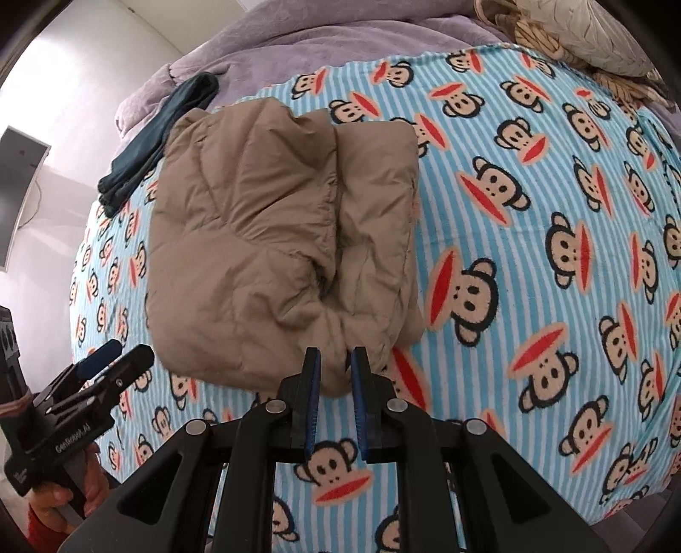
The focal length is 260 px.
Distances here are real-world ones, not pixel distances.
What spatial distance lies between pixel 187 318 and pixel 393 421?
16.5 centimetres

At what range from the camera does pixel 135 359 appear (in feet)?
0.462

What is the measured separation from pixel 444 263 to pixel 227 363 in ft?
0.685

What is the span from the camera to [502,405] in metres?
0.190

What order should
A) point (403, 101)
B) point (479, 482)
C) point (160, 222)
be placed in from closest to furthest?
point (479, 482) < point (160, 222) < point (403, 101)

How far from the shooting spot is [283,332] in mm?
162

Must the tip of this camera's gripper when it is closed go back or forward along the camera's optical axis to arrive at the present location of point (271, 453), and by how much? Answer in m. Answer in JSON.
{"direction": "back", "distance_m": 0.067}

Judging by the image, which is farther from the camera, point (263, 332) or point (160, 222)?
point (160, 222)

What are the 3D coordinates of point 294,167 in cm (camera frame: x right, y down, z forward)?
(-3.2, -10.2, 19.8)

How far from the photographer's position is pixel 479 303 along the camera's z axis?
219 mm

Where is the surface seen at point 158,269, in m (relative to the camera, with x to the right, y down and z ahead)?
(-0.172, -0.022, 0.216)

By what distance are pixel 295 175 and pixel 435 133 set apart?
20.6 cm

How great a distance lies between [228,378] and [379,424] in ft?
0.437

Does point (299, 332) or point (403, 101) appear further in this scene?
point (403, 101)

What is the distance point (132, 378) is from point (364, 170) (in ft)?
0.773

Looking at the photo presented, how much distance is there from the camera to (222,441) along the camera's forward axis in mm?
65

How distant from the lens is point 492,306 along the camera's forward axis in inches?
8.41

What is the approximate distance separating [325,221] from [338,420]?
18.8cm

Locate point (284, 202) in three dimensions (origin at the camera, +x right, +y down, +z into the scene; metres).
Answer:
(-0.039, -0.070, 0.196)

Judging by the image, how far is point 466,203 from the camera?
24.1 centimetres

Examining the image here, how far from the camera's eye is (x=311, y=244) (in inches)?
7.40

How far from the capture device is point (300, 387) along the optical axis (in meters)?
0.087

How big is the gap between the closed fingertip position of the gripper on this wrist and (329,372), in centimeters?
1.6

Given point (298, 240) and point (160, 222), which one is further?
point (160, 222)

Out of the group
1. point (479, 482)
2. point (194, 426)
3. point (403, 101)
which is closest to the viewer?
point (479, 482)

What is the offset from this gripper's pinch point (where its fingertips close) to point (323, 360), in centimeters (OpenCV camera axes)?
(-0.6, 0.1, 1.3)

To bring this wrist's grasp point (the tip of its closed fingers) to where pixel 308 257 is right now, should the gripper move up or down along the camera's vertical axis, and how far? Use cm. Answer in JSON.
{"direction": "up", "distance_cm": 6.0}
